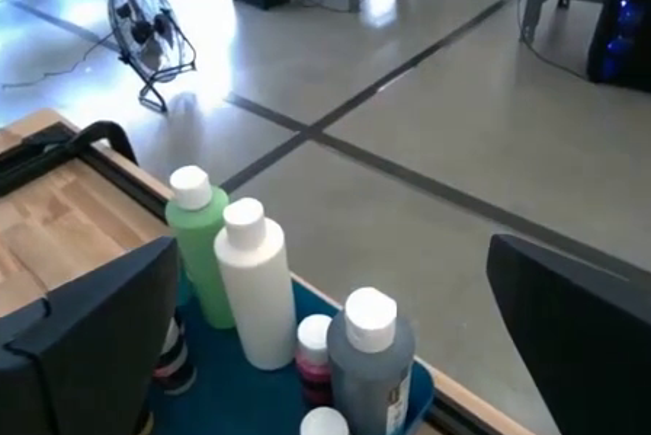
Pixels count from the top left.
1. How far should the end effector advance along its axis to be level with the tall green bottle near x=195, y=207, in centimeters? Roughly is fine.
Approx. 22 centimeters.
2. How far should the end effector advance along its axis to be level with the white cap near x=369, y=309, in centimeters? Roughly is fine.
Approx. 11 centimeters.
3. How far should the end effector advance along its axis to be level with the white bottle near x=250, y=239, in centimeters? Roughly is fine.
Approx. 18 centimeters.
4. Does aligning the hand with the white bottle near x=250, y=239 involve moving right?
No.
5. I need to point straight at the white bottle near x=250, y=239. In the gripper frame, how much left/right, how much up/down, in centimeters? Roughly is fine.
The gripper should go 4 centimeters to the left and 9 centimeters down.
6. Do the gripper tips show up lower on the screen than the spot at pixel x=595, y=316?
No.
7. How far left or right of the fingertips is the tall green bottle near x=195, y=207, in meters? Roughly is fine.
Close to 0.09 meters to the left.
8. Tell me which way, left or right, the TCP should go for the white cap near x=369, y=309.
Right, judging by the image.
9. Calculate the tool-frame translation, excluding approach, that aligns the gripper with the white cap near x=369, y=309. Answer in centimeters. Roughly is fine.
To line the gripper up with the white cap near x=369, y=309 in its own frame, it should move 3 centimeters to the right and 9 centimeters down.
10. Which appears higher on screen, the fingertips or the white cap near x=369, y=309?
The fingertips are higher in the image.
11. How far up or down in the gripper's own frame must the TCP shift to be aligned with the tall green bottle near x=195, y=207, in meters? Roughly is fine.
Shift 0.09 meters down.
